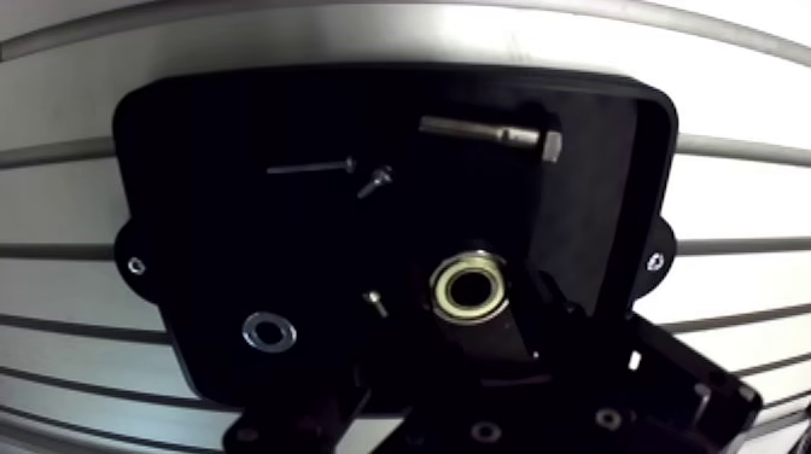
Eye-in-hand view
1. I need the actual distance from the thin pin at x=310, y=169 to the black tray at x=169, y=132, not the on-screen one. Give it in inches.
~2.2 inches
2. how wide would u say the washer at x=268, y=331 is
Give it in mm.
~25 millimeters
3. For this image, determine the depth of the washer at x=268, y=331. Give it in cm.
~19.6 centimeters
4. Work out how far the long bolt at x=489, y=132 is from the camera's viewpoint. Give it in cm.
~14.5 centimeters
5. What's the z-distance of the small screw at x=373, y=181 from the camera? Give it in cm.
~15.8 centimeters
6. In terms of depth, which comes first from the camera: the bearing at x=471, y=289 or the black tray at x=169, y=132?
the black tray
